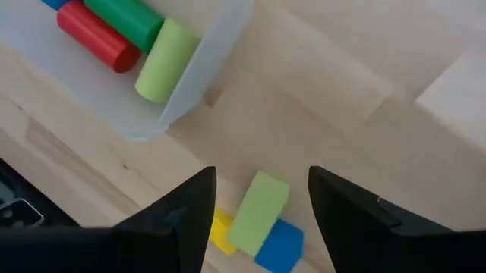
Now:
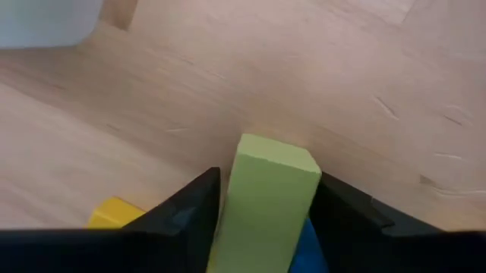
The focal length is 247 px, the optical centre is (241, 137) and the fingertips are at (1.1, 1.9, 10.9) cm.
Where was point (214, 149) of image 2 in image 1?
[243, 175]
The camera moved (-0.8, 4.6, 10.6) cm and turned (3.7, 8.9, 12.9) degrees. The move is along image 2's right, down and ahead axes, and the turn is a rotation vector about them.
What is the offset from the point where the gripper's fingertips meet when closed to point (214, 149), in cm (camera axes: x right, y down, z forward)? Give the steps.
Same point in image 1: (243, 175)
Lens distortion: small
Without the rotation = (243, 175) rotated by (-3.7, -8.9, -12.9) degrees = (215, 195)
Parallax in y = 195 - 149 = 46 px
Pixels from centre = 195 - 137 = 58 px
Depth = (focal length × move down - pixels from centre × move ahead) / parallax = (247 × 4.6 - 58 × 10.6) / 46 = (1136.2 - 614.8) / 46 = 521.4 / 46 = 11.3 cm
Right of the camera = (x - centre x) × depth / focal length = (214 - 241) × 11.3 / 247 = -1.2 cm
Down from the camera = (y - centre y) × depth / focal length = (149 - 137) × 11.3 / 247 = 0.5 cm
Offset = (right, down, depth) - fingertips = (-1.2, 0.5, 11.3) - (1.1, 1.9, 10.9) = (-2.3, -1.4, 0.4) cm
Between the fingers? maybe
